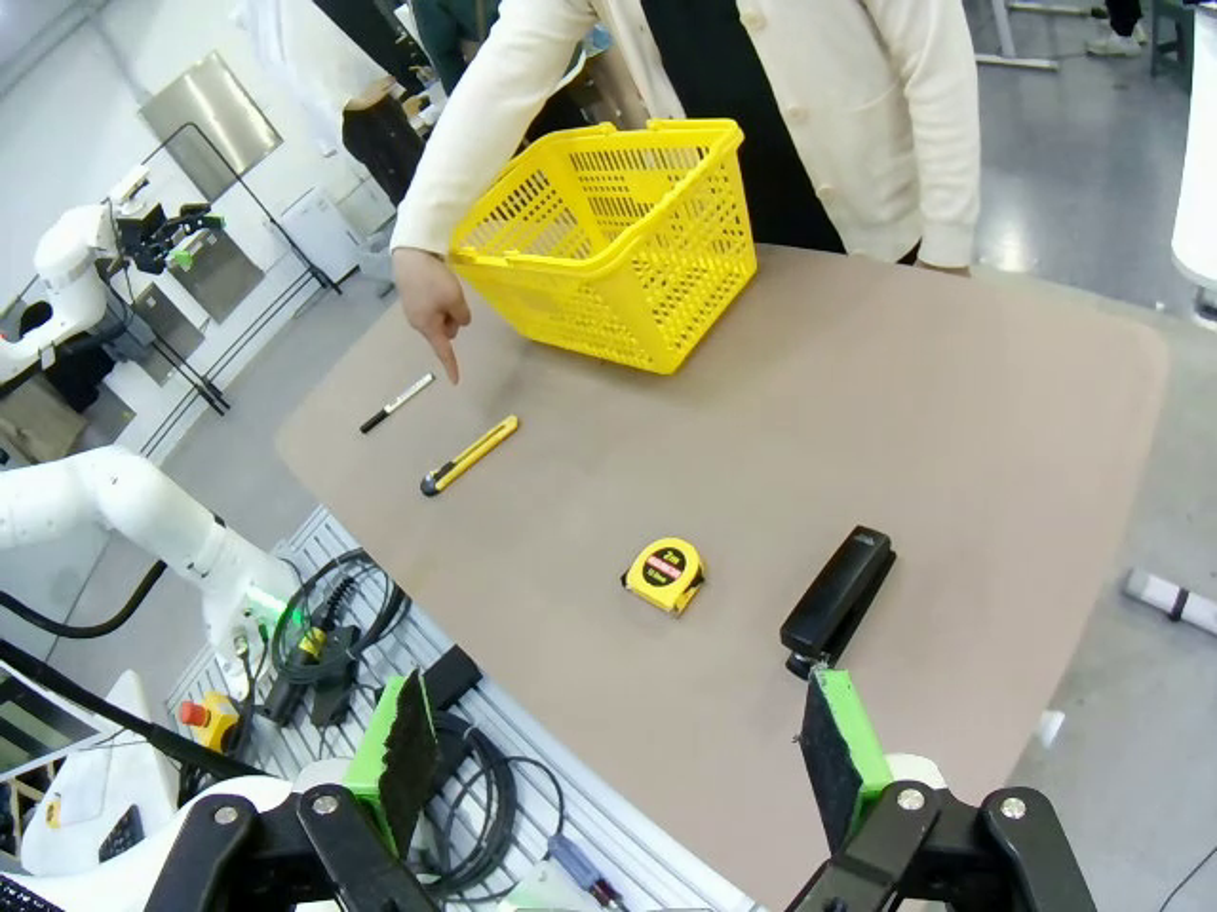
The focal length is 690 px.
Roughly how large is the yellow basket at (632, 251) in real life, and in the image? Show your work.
Actual span ≈ 34.3 cm
Opposite edges: (453, 262), (751, 241)
Apparent span = sqrt((751 - 453)^2 + (262 - 241)^2) = 299 px
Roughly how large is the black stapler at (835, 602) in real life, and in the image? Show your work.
Actual span ≈ 11.8 cm
Opposite edges: (791, 669), (881, 534)
Apparent span = sqrt((881 - 791)^2 + (669 - 534)^2) = 162 px
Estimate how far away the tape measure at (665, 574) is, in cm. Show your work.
Actual span ≈ 5.9 cm
Opposite edges: (647, 601), (688, 543)
Apparent span = sqrt((688 - 647)^2 + (601 - 543)^2) = 71 px
Depth = focal length * actual span / apparent span = 690 * 5.9 / 71 = 57.3 cm
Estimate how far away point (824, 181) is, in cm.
74.0
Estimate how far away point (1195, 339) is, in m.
1.265
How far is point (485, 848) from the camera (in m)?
0.645
